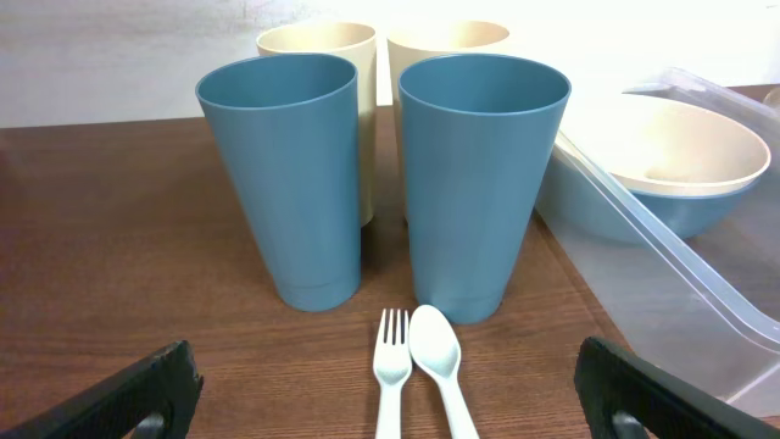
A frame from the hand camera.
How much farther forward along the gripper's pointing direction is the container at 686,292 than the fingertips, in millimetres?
I'd say 98 mm.

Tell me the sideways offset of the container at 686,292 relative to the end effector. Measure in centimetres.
15.6 cm right, roughly.

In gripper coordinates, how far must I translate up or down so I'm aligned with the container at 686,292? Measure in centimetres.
The up/down move of the end effector in its own frame that lines it up with the container at 686,292 is 5.2 cm down.

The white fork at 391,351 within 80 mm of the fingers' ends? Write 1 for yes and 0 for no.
0

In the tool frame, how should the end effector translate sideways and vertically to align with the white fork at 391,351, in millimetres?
The gripper should go 1 mm right and 125 mm down.

